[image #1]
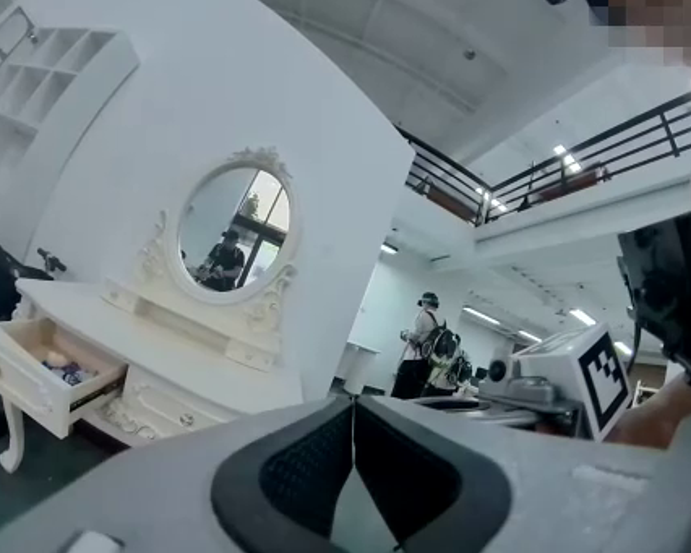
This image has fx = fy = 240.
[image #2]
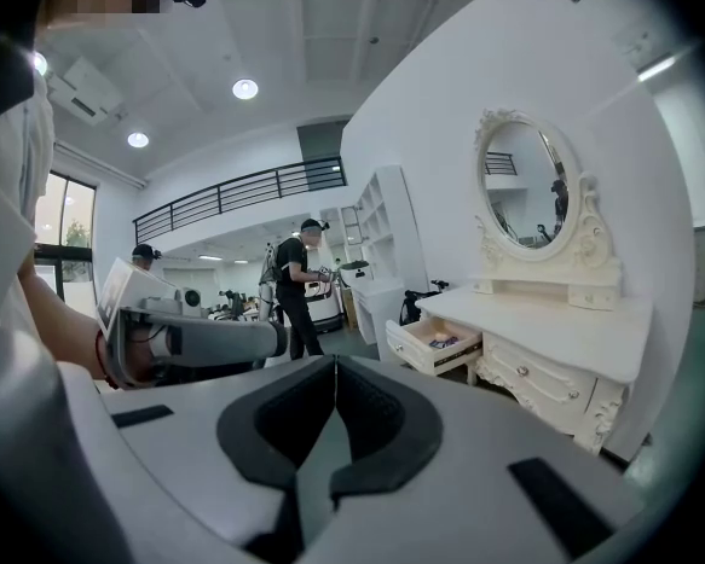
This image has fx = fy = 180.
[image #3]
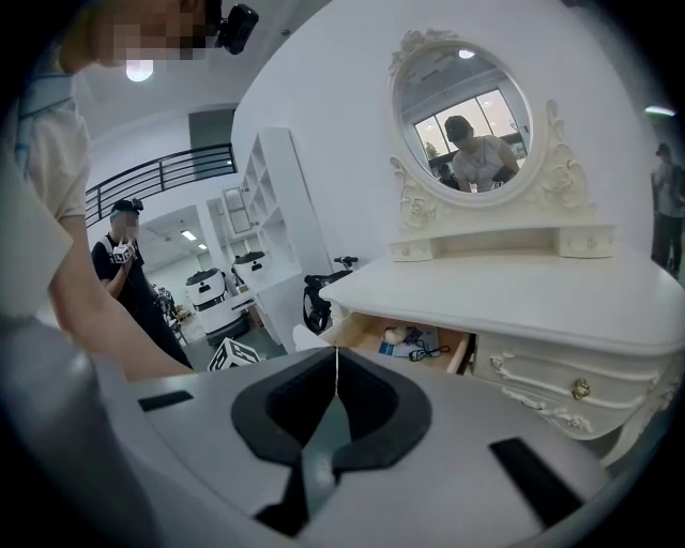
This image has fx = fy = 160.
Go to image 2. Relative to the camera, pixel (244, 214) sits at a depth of 3.58 meters.
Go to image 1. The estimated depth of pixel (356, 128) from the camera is 1.17 meters.
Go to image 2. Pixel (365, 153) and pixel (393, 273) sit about 1.81 meters from each other.
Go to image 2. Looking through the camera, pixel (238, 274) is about 4.63 meters away.
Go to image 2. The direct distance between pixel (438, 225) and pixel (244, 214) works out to 4.00 meters.
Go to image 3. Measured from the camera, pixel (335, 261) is 1.10 meters away.
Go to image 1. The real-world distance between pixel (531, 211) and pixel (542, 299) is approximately 2.19 meters.
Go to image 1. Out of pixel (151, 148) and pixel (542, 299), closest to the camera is pixel (151, 148).
